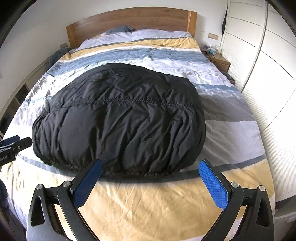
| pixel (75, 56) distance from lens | 947 mm |
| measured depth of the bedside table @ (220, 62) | 1121 mm |
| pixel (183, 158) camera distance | 210 mm |
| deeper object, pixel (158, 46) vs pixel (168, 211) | Pixel (158, 46) |
